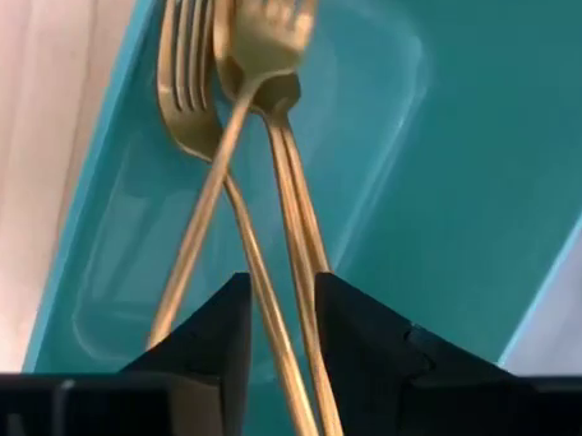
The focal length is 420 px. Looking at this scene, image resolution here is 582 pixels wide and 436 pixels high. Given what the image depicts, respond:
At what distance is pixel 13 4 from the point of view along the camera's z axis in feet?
0.37

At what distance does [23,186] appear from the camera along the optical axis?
0.13 m

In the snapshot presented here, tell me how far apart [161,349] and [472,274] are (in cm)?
12.9

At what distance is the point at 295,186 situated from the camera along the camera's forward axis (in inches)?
5.31

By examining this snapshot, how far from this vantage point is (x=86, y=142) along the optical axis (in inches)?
5.33

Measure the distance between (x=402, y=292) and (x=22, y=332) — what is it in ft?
0.49

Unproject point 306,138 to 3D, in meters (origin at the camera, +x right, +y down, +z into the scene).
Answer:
(0.006, -0.033, 0.172)

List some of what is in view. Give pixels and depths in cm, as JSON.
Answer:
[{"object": "teal bin", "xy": [457, 151], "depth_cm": 17.1}, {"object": "gold forks", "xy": [243, 61], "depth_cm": 12.4}]

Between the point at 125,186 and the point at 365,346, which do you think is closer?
the point at 365,346

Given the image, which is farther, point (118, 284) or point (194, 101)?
point (118, 284)

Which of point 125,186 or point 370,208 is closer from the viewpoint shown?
point 125,186

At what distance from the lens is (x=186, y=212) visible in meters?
0.16

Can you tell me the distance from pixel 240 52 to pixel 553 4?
0.10 m

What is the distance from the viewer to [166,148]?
0.482 feet

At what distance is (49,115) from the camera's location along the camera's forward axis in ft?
0.42

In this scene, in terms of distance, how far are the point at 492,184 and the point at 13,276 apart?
176mm

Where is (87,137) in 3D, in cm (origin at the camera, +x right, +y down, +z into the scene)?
(-7.0, -2.8, 13.5)

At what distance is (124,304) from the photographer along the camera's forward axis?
15.7 cm
